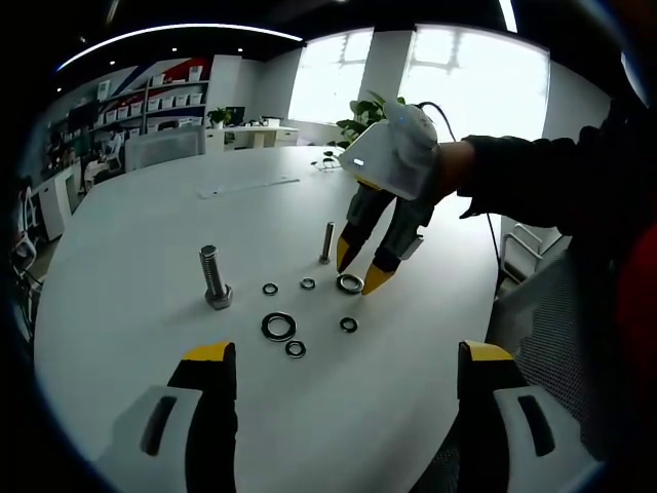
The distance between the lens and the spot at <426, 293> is 29.0 centimeters.
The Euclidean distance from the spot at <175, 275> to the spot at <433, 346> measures 32.5 centimeters.
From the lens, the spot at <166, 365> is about 13.2 centimeters away.
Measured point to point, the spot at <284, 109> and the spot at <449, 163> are 514.7 centimeters apart.
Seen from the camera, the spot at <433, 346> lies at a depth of 21.2 centimeters.
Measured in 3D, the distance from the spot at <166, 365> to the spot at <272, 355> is 10.6 centimeters.
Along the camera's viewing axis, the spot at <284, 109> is 406.6 centimeters out.
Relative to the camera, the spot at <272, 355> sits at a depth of 17.6 centimeters.
